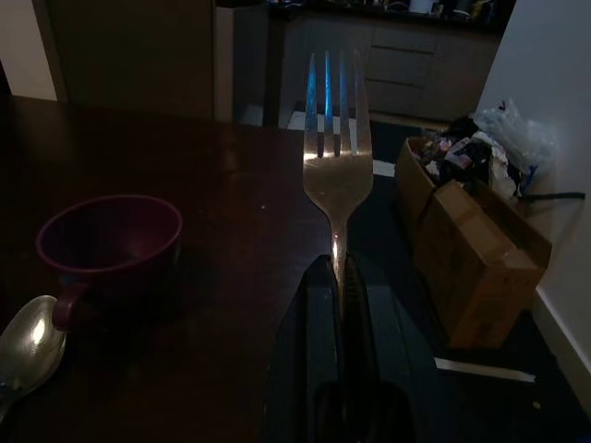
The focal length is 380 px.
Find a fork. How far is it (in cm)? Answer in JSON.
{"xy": [337, 174], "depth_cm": 12.6}
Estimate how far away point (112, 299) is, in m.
0.241
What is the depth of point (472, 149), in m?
1.269
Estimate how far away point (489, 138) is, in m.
1.255
